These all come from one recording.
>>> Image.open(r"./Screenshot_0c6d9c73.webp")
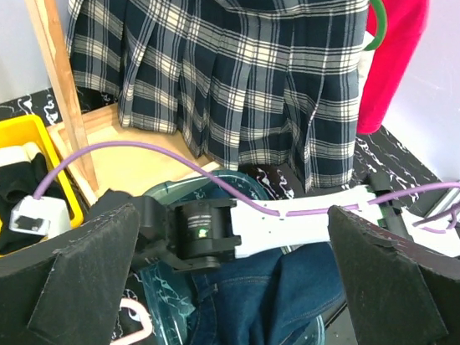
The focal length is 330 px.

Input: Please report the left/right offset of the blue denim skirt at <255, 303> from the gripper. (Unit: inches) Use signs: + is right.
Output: +1.0
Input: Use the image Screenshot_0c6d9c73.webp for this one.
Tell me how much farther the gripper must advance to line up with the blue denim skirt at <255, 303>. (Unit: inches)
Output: 3.1
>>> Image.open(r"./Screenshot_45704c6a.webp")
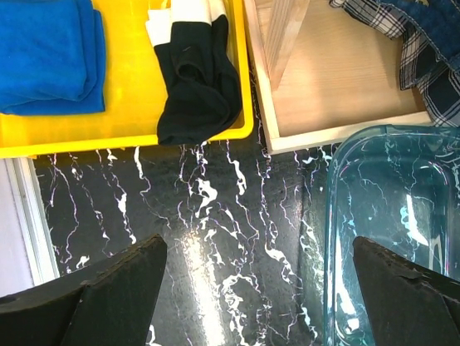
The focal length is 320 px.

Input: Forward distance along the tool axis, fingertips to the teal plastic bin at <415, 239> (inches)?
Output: 8.0
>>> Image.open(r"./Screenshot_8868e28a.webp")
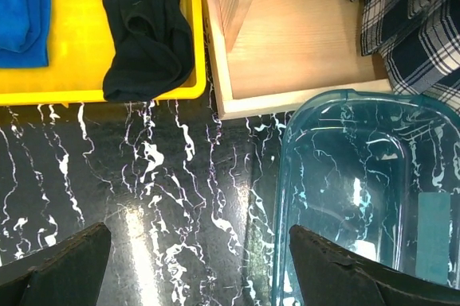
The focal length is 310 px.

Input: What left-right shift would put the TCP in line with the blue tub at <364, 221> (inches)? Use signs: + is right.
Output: +9.6
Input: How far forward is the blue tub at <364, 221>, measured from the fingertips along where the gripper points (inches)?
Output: 7.5
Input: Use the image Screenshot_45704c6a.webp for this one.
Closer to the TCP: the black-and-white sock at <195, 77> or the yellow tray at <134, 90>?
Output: black-and-white sock
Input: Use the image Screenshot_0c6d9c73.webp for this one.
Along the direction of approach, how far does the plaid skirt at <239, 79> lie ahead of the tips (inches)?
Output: 13.8
